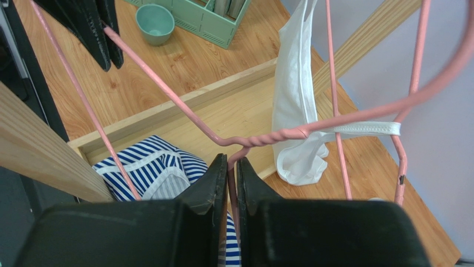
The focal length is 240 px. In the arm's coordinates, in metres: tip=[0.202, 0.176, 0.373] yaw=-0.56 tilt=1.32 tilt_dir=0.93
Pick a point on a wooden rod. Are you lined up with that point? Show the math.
Wooden rod: at (37, 155)
Going straight down, the gripper lands at: (179, 214)
Gap right in the image: about -0.116 m
Gap up in the image: about 0.000 m
Image right, in the arm's axes = (cos(yaw), sin(yaw)) = (cos(-0.56), sin(-0.56)) = (0.847, -0.531)
Image up, in the arm's axes = (-sin(yaw), cos(yaw)) = (0.531, 0.847)
Move = gap right * image right + gap up * image up = -0.116 * (0.847, -0.531) + 0.000 * (0.531, 0.847) = (-0.098, 0.062) m
Target = tip + move = (0.202, 0.176) + (-0.098, 0.062) = (0.104, 0.238) m
Distance to move = sqrt((-0.098)^2 + 0.062^2) = 0.116 m
Lined up (within 0.02 m)? 0.116 >= 0.02, so no
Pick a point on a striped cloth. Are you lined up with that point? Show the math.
Striped cloth: at (165, 169)
Going straight down, the gripper lands at: (179, 214)
Gap right in the image: about -0.037 m
Gap up in the image: about 0.062 m
Image right, in the arm's axes = (cos(yaw), sin(yaw)) = (cos(-0.56), sin(-0.56)) = (0.847, -0.531)
Image up, in the arm's axes = (-sin(yaw), cos(yaw)) = (0.531, 0.847)
Move = gap right * image right + gap up * image up = -0.037 * (0.847, -0.531) + 0.062 * (0.531, 0.847) = (0.002, 0.072) m
Target = tip + move = (0.202, 0.176) + (0.002, 0.072) = (0.204, 0.248) m
Distance to move = sqrt(0.002^2 + 0.072^2) = 0.072 m
Lined up (within 0.02 m)? 0.072 >= 0.02, so no
